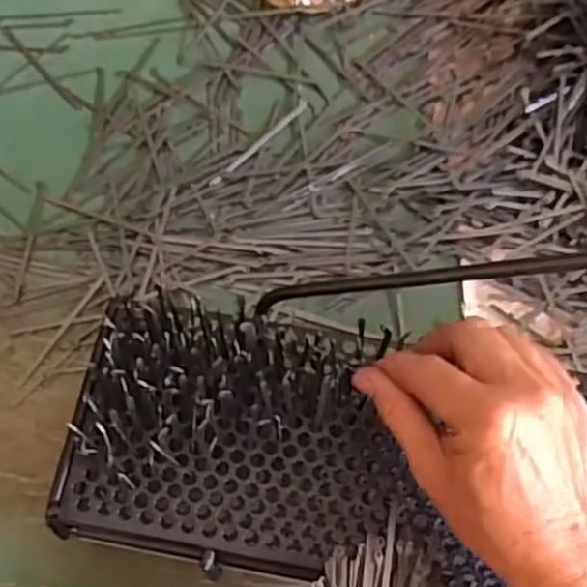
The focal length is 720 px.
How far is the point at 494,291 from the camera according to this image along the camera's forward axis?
21.87 inches

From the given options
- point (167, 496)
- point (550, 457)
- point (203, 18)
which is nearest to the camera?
point (550, 457)

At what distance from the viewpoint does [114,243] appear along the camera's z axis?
559mm

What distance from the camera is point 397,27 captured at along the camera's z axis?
26.78 inches

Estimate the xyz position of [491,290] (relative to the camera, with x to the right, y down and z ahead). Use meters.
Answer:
(0.144, 0.002, 0.555)

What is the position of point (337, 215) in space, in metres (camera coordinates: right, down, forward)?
(0.032, -0.056, 0.581)

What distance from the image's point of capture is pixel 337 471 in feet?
1.300

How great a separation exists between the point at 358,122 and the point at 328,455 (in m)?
0.325

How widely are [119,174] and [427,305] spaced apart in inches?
10.37

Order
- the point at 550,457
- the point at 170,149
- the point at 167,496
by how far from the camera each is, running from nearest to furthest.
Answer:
1. the point at 550,457
2. the point at 167,496
3. the point at 170,149

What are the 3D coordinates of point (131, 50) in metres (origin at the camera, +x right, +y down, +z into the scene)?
(-0.144, -0.204, 0.665)

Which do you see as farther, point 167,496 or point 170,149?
point 170,149

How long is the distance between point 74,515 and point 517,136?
442mm

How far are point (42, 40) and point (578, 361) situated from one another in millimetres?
516

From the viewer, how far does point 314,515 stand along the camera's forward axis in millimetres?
382

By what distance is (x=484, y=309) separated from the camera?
55.0cm

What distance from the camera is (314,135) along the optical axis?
620 mm

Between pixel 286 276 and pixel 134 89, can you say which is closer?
pixel 286 276

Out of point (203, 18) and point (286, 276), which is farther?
point (203, 18)

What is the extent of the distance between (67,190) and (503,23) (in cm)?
39.3

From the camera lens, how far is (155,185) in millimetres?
584

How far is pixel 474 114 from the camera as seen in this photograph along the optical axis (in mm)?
633

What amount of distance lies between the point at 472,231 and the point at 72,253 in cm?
30.7
